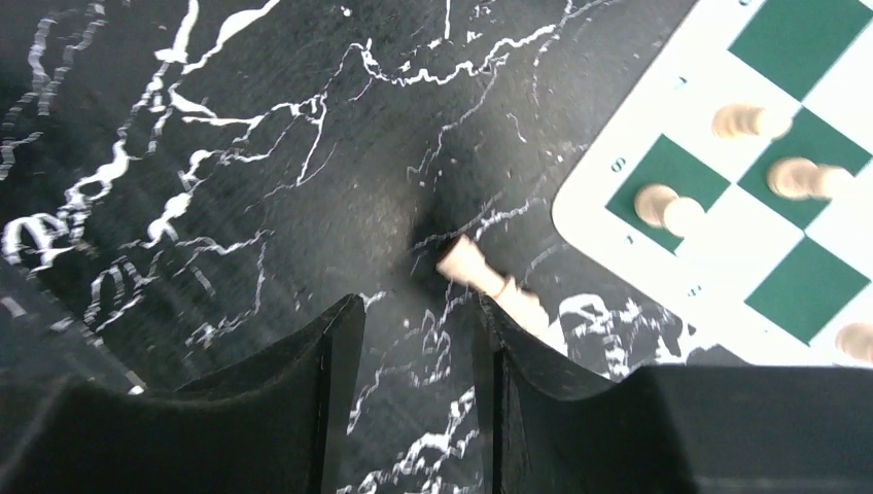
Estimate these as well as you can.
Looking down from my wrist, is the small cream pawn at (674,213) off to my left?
No

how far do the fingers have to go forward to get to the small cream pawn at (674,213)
0.028 m

